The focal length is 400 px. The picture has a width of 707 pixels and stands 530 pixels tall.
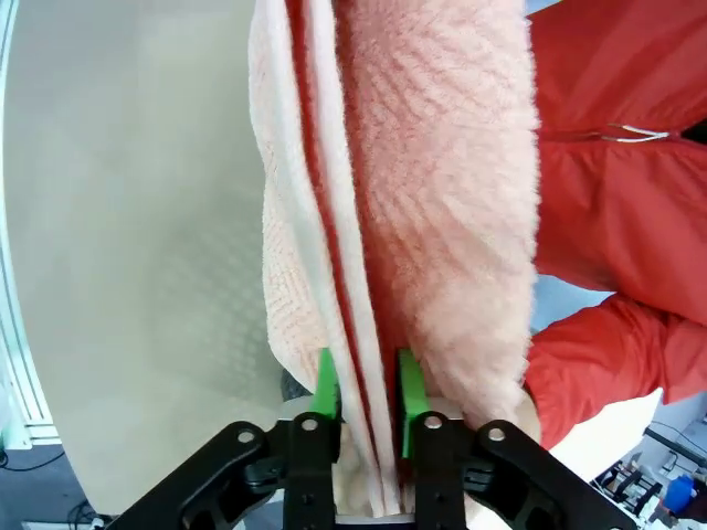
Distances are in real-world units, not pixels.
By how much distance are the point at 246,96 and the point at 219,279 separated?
245mm

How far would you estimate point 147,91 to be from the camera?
421mm

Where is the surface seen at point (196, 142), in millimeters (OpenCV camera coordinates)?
(-200, -164, 463)

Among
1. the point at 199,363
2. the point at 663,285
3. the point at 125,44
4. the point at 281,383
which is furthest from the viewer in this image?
the point at 281,383

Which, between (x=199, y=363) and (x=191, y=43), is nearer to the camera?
(x=191, y=43)

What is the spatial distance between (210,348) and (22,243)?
0.999 feet

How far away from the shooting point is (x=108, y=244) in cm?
44.5

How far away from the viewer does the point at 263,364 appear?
22.33 inches

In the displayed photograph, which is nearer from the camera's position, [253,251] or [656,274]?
[656,274]

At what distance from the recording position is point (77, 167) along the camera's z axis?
40.6 centimetres

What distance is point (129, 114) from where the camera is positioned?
16.50 inches

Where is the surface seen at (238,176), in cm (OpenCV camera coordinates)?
(-15.1, -12.4, 49.4)

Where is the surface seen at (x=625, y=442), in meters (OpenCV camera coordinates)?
(1.086, 0.681, 1.242)

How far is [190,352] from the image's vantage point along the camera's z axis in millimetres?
519

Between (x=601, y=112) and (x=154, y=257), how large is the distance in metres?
0.544

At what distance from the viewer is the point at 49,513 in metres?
1.371

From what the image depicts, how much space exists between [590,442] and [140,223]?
136.7 cm

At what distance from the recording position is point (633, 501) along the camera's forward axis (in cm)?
252.3

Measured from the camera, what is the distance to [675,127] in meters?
0.265

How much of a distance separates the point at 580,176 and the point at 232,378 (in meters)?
0.518

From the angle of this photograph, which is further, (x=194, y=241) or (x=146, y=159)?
(x=194, y=241)

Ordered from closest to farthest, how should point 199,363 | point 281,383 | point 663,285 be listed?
point 663,285, point 199,363, point 281,383

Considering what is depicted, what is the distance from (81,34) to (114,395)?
49.8cm
